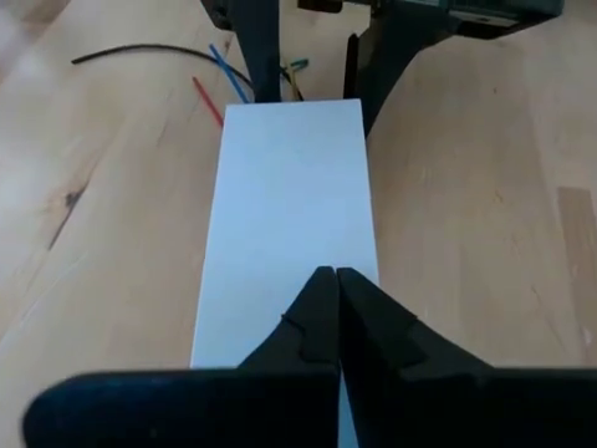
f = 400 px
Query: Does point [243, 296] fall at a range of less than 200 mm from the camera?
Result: Yes.
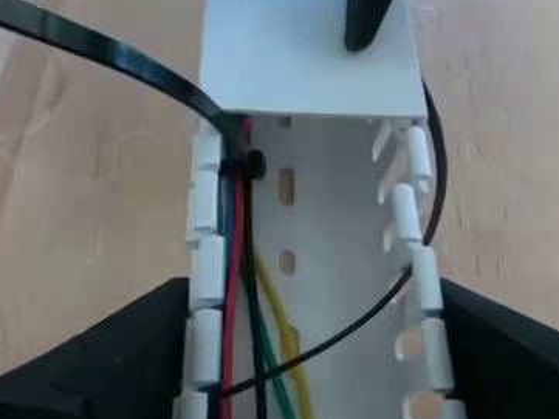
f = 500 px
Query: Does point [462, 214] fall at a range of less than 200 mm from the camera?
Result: Yes.
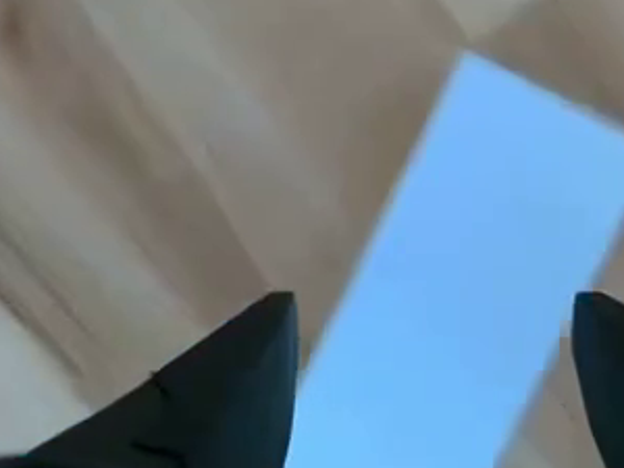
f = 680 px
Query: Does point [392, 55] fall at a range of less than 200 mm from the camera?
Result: Yes.
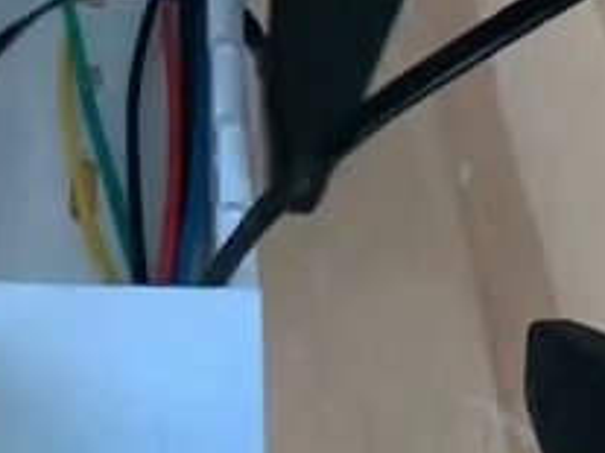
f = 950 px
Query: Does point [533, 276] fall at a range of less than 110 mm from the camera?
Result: No.
